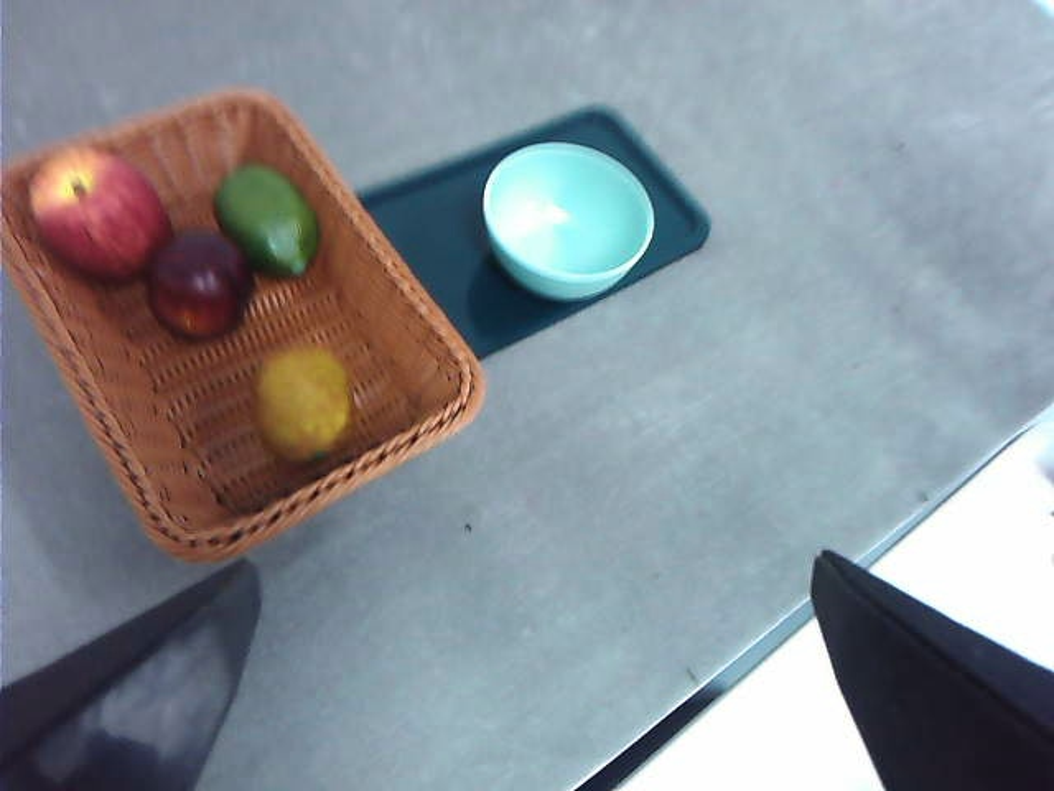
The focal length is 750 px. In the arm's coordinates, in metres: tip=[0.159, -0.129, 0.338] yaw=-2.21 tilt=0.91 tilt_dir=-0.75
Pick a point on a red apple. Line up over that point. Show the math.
Red apple: at (96, 211)
Spot straight below the gripper: (457, 766)
Offset right in the image ≈ -0.225 m
Offset up in the image ≈ 0.276 m
Image right, in the arm's axes = (cos(yaw), sin(yaw)) = (cos(-2.21), sin(-2.21)) = (-0.597, -0.803)
Image up, in the arm's axes = (-sin(yaw), cos(yaw)) = (0.803, -0.597)
Move = offset right * image right + offset up * image up = -0.225 * (-0.597, -0.803) + 0.276 * (0.803, -0.597) = (0.356, 0.016) m
Goal = tip + move = (0.159, -0.129) + (0.356, 0.016) = (0.515, -0.113) m
Distance to move = sqrt(0.356^2 + 0.016^2) = 0.356 m
Lined up to begin with (within 0.02 m)? 0.356 >= 0.02, so no
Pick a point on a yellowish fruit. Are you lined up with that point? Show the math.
Yellowish fruit: at (305, 401)
Spot straight below the gripper: (457, 766)
Offset right in the image ≈ -0.098 m
Offset up in the image ≈ 0.177 m
Image right, in the arm's axes = (cos(yaw), sin(yaw)) = (cos(-2.21), sin(-2.21)) = (-0.597, -0.803)
Image up, in the arm's axes = (-sin(yaw), cos(yaw)) = (0.803, -0.597)
Move = offset right * image right + offset up * image up = -0.098 * (-0.597, -0.803) + 0.177 * (0.803, -0.597) = (0.201, -0.027) m
Goal = tip + move = (0.159, -0.129) + (0.201, -0.027) = (0.360, -0.156) m
Distance to move = sqrt(0.201^2 + (-0.027)^2) = 0.203 m
Lined up (within 0.02 m)? 0.203 >= 0.02, so no
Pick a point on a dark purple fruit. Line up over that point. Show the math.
Dark purple fruit: at (200, 282)
Spot straight below the gripper: (457, 766)
Offset right in the image ≈ -0.165 m
Offset up in the image ≈ 0.244 m
Image right, in the arm's axes = (cos(yaw), sin(yaw)) = (cos(-2.21), sin(-2.21)) = (-0.597, -0.803)
Image up, in the arm's axes = (-sin(yaw), cos(yaw)) = (0.803, -0.597)
Move = offset right * image right + offset up * image up = -0.165 * (-0.597, -0.803) + 0.244 * (0.803, -0.597) = (0.294, -0.013) m
Goal = tip + move = (0.159, -0.129) + (0.294, -0.013) = (0.453, -0.142) m
Distance to move = sqrt(0.294^2 + (-0.013)^2) = 0.294 m
Lined up to begin with (within 0.02 m)? 0.294 >= 0.02, so no
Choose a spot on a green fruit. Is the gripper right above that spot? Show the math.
Green fruit: at (267, 219)
Spot straight below the gripper: (457, 766)
Offset right in the image ≈ -0.138 m
Offset up in the image ≈ 0.298 m
Image right, in the arm's axes = (cos(yaw), sin(yaw)) = (cos(-2.21), sin(-2.21)) = (-0.597, -0.803)
Image up, in the arm's axes = (-sin(yaw), cos(yaw)) = (0.803, -0.597)
Move = offset right * image right + offset up * image up = -0.138 * (-0.597, -0.803) + 0.298 * (0.803, -0.597) = (0.322, -0.067) m
Goal = tip + move = (0.159, -0.129) + (0.322, -0.067) = (0.481, -0.196) m
Distance to move = sqrt(0.322^2 + (-0.067)^2) = 0.329 m
Lined up (within 0.02 m)? 0.329 >= 0.02, so no
